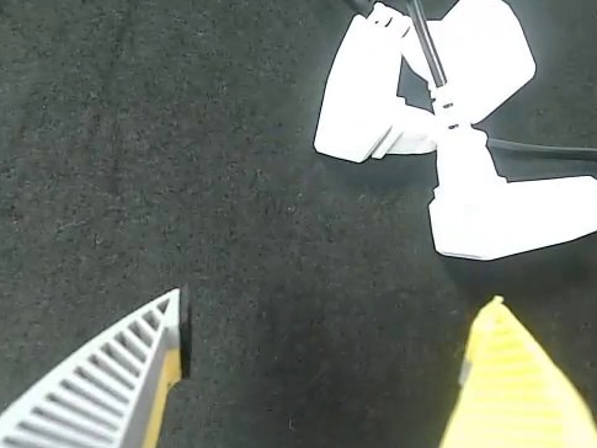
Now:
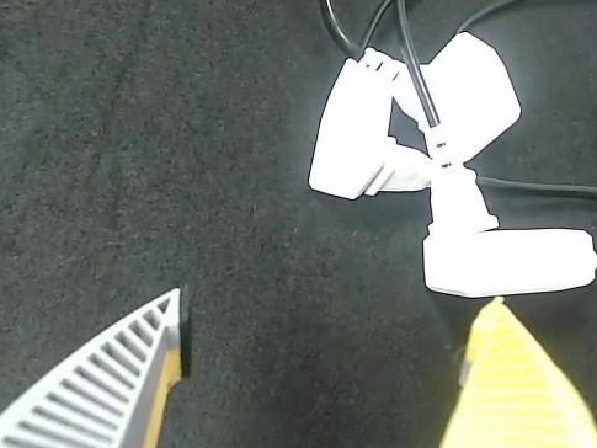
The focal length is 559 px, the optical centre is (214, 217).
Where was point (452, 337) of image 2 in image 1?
[459, 302]
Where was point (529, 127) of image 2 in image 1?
[543, 88]
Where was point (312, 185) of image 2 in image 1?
[317, 148]
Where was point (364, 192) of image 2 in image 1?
[371, 155]
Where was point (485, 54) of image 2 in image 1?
[499, 10]
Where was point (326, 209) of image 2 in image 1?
[332, 173]
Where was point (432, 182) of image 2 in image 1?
[438, 145]
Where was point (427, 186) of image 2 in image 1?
[434, 149]
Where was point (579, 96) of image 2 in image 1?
[594, 56]
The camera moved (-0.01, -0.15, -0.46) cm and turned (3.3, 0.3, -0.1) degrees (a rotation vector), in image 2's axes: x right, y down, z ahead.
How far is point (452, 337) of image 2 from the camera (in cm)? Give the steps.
Match in image 1: (459, 302)
Lens distortion: small
Corrected for the turn = (459, 302) rotated by (-3.3, -0.3, 0.1) degrees = (458, 335)
Shift in x = 458 − 452 = 6 px, too small to triangulate
Estimated depth ≈ 20.1 cm
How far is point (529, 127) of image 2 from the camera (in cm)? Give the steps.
Match in image 1: (543, 88)
Lens distortion: small
Corrected for the turn = (543, 88) rotated by (-3.3, -0.3, 0.1) degrees = (536, 122)
Shift in x = 536 − 529 = 7 px, too small to triangulate
Estimated depth ≈ 24.2 cm
